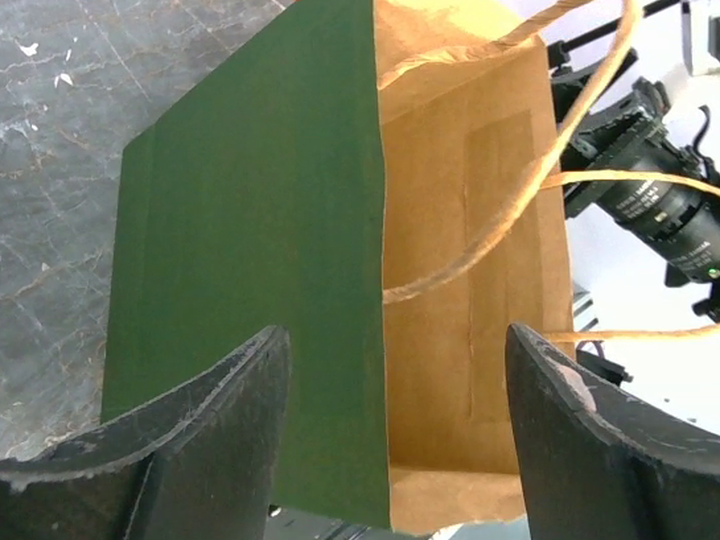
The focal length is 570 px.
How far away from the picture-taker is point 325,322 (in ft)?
0.64

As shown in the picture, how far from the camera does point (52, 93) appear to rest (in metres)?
0.39

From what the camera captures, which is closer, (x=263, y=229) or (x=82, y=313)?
(x=263, y=229)

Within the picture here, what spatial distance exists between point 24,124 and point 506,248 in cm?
30.9

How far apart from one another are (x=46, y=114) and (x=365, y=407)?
1.053ft

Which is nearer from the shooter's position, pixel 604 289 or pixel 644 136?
pixel 644 136

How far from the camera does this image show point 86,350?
0.37 m

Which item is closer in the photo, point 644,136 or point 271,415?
point 271,415

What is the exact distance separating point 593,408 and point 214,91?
0.27m

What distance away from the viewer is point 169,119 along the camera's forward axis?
0.34 meters

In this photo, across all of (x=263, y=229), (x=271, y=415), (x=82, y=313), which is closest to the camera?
(x=271, y=415)

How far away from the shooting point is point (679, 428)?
7.9 cm

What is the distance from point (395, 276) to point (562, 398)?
22.0cm

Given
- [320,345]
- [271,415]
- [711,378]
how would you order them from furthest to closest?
[711,378], [320,345], [271,415]

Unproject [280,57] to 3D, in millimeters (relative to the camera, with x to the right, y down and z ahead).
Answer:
(-34, -92, 249)

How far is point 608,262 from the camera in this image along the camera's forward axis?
0.80 metres

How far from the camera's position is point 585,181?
0.33 m

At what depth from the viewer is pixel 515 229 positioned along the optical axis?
0.863ft

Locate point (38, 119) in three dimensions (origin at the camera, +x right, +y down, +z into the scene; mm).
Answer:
(-203, -96, 376)

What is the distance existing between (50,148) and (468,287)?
0.28 metres

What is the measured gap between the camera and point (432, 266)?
0.968 feet

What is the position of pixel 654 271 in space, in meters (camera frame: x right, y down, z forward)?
(0.407, 0.002, 0.757)

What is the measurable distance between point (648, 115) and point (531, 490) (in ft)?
0.80
